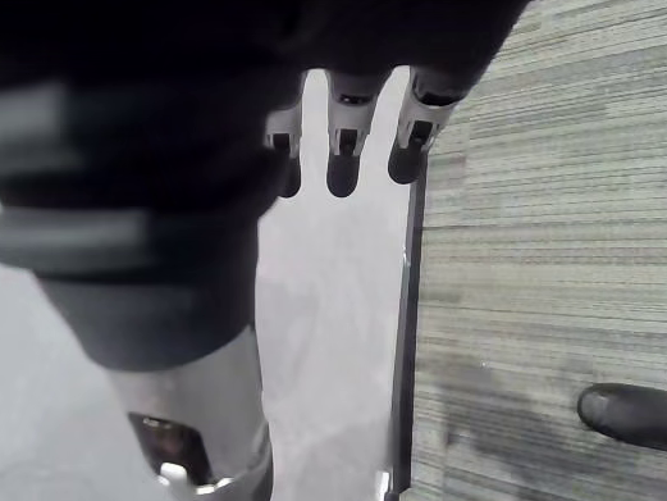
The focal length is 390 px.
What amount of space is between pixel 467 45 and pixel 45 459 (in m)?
0.242

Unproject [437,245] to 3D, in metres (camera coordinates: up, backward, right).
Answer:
(0.007, -0.673, 0.169)

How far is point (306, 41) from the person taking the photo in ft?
0.189

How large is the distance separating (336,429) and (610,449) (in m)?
0.343

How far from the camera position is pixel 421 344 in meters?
0.638

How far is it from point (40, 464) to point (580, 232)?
0.646 meters

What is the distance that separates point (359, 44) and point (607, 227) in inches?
24.23

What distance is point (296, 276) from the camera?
0.375 meters

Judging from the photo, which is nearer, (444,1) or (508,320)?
(444,1)

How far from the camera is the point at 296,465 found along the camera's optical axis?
0.370 metres

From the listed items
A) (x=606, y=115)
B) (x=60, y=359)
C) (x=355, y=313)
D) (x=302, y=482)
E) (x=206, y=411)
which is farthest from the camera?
(x=606, y=115)

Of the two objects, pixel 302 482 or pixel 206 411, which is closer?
pixel 206 411

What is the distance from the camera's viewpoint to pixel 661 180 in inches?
21.83

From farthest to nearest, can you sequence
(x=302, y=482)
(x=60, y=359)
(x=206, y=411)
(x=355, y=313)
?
(x=355, y=313)
(x=302, y=482)
(x=60, y=359)
(x=206, y=411)

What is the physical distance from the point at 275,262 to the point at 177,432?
289mm

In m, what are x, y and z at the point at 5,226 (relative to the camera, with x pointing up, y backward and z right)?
(0.003, -0.045, -0.040)

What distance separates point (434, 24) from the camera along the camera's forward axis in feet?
0.231

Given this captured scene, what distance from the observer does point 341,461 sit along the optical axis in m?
0.451

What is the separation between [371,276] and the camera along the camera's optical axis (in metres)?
0.533

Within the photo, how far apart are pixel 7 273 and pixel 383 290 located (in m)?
0.463

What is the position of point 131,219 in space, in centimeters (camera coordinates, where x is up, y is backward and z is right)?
(0.4, -4.4, -2.3)

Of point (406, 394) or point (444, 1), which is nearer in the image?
point (444, 1)

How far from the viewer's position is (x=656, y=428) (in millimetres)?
461
